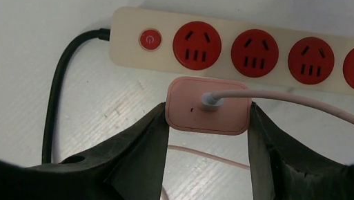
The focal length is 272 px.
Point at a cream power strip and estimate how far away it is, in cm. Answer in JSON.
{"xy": [268, 31], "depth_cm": 21.0}
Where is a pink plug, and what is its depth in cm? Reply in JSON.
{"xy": [207, 106], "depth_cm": 12.8}
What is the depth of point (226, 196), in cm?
24.6
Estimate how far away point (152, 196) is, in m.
0.11
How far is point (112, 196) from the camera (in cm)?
7.0
